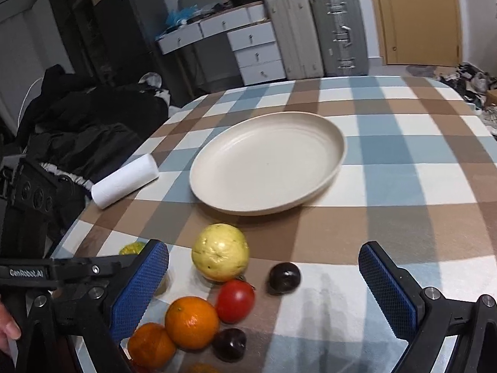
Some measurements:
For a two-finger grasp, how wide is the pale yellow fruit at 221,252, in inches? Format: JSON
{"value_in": 1.8}
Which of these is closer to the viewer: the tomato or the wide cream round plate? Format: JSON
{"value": "tomato"}
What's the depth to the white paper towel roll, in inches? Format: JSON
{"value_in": 13.8}
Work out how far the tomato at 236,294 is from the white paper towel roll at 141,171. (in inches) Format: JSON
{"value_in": 11.1}
